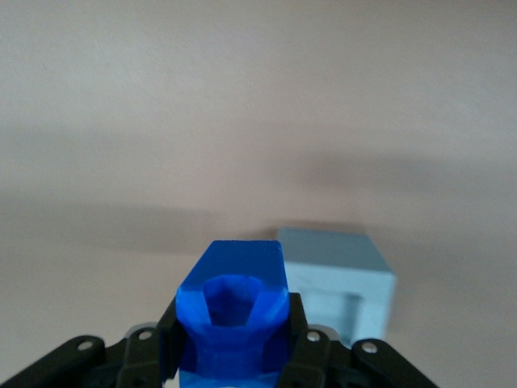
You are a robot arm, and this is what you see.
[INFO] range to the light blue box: 235mm.
